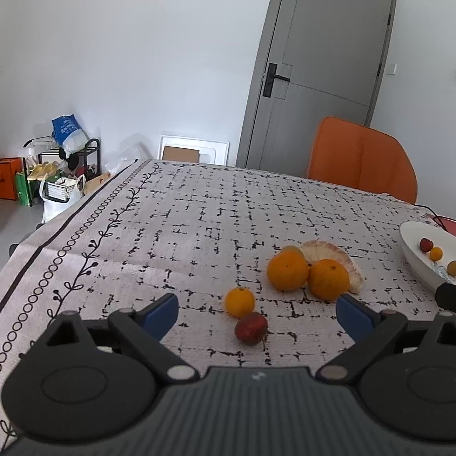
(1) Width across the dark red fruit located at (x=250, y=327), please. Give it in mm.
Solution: About 26 millimeters across.
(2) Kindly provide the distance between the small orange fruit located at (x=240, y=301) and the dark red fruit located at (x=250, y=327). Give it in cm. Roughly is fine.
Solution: About 3 centimeters apart.
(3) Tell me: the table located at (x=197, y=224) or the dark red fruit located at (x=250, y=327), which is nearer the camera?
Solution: The dark red fruit is in front.
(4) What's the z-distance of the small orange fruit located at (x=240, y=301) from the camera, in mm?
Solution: It's 202 millimeters away.
